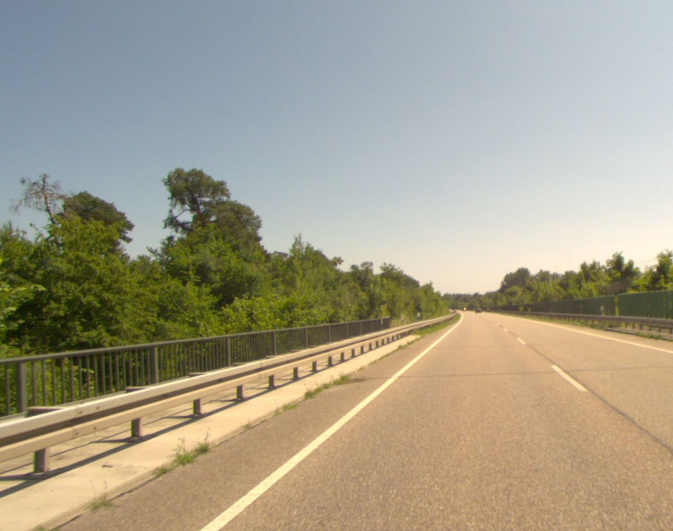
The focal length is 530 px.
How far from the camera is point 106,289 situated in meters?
33.1

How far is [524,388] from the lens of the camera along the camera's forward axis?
9.63 meters

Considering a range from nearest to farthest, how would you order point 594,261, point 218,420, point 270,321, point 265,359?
point 218,420, point 265,359, point 270,321, point 594,261

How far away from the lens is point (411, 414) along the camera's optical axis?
8212 millimetres

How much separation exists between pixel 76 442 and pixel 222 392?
2750mm

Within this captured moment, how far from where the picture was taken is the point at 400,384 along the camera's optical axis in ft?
37.5

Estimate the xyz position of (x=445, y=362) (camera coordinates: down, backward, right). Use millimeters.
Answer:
(2903, -15501, 3322)

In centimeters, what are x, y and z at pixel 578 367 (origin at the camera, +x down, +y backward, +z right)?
(251, -1200, 601)

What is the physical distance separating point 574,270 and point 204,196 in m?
47.6

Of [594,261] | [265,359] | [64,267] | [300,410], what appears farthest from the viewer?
[594,261]

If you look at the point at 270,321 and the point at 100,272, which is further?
the point at 100,272

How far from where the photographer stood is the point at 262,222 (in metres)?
59.0

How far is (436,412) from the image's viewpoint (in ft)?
27.0

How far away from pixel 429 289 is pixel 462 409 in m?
67.7

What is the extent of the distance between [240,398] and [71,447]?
4.94m

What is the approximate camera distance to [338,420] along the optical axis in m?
8.31

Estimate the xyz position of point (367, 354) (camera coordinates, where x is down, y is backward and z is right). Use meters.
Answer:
(3.12, -18.78, 1.22)

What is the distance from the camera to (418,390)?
1052 cm

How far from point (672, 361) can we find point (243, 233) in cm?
4841

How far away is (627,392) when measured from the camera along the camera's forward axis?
8.24m

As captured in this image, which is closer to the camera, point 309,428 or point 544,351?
point 309,428

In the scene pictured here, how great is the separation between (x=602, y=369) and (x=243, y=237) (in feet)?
157

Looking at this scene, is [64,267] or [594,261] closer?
[64,267]
